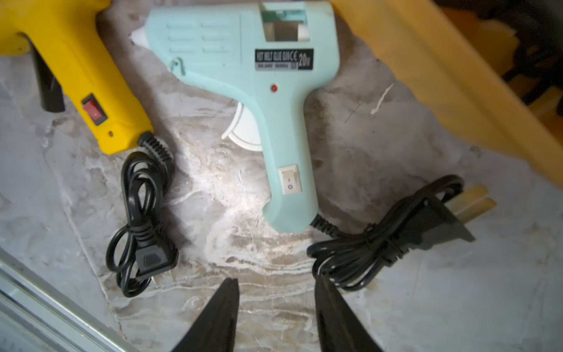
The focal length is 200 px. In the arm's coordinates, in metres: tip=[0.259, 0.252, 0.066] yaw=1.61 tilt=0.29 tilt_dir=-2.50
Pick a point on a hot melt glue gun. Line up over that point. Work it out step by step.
Hot melt glue gun: pixel (257, 53)
Where the gripper would land: (290, 234)
Offset right in the image ~ -0.014 m
Offset up in the image ~ 0.102 m
Image right, in the arm's axes = (cos(yaw), sin(yaw)) = (cos(1.61), sin(1.61)) = (-0.039, 0.999)
Image up, in the arm's axes = (-sin(yaw), cos(yaw)) = (-0.999, -0.039)
Move = offset right * image right + offset up * image up = -0.014 * (-0.039, 0.999) + 0.102 * (-0.999, -0.039) = (-0.101, -0.018) m
Target = tip + move = (0.259, 0.252) + (-0.101, -0.018) = (0.158, 0.234) m
Length of the move = sqrt((-0.101)**2 + (-0.018)**2) = 0.103 m
Lined up to begin with (within 0.02 m)? 0.103 >= 0.02, so no
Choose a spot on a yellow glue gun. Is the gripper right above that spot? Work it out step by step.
Yellow glue gun: pixel (49, 28)
Where the gripper would land: (290, 234)
Offset right in the image ~ -0.130 m
Offset up in the image ~ 0.118 m
Image right, in the arm's axes = (cos(yaw), sin(yaw)) = (cos(1.61), sin(1.61)) = (-0.039, 0.999)
Image up, in the arm's axes = (-sin(yaw), cos(yaw)) = (-0.999, -0.039)
Move = offset right * image right + offset up * image up = -0.130 * (-0.039, 0.999) + 0.118 * (-0.999, -0.039) = (-0.113, -0.134) m
Target = tip + move = (0.259, 0.252) + (-0.113, -0.134) = (0.146, 0.118) m
Length of the move = sqrt((-0.113)**2 + (-0.134)**2) = 0.175 m
Lined up (within 0.02 m)? 0.175 >= 0.02, so no
